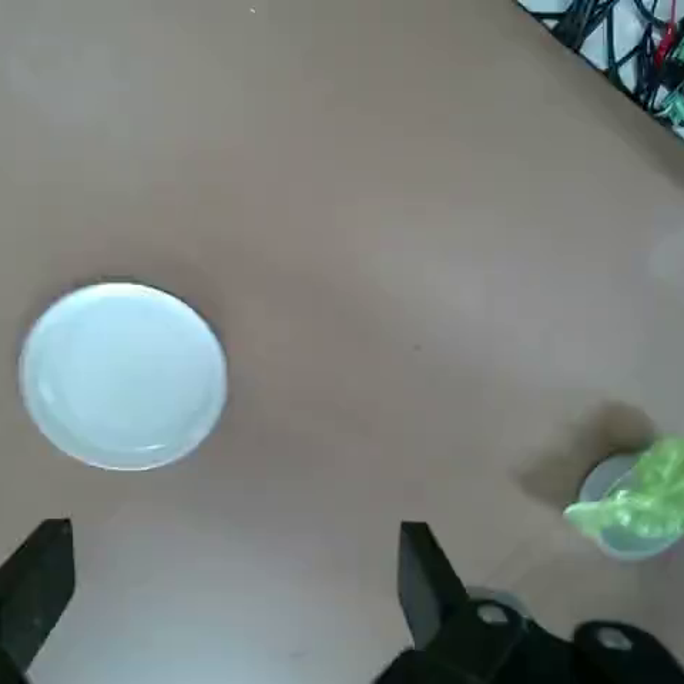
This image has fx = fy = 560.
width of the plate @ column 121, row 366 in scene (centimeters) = 19.0
